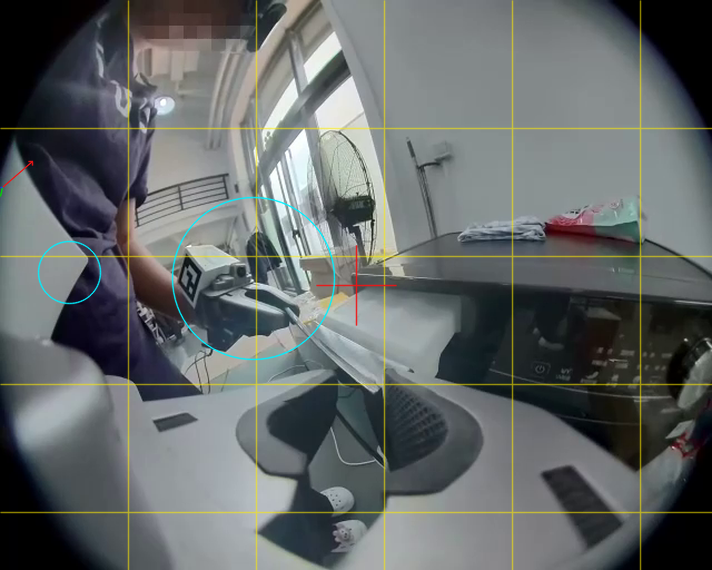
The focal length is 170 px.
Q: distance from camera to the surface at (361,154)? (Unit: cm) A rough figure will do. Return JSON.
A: {"result_cm": 129}
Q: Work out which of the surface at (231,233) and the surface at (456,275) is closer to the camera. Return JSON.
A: {"result": "surface at (456,275)"}
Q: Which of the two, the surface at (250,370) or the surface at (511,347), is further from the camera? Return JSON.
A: {"result": "surface at (250,370)"}
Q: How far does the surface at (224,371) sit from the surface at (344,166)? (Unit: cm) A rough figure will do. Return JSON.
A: {"result_cm": 253}
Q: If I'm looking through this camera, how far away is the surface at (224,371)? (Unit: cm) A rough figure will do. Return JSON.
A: {"result_cm": 143}
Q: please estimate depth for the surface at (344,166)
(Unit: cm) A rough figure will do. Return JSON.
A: {"result_cm": 148}
